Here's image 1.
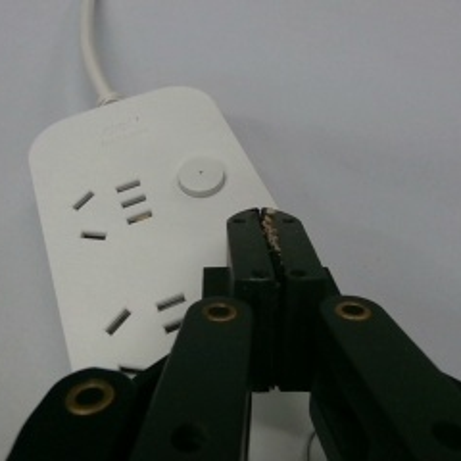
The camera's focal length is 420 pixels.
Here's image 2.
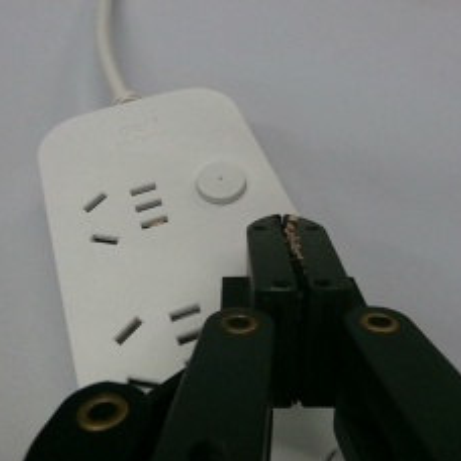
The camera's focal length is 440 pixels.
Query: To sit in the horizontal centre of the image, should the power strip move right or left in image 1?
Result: right
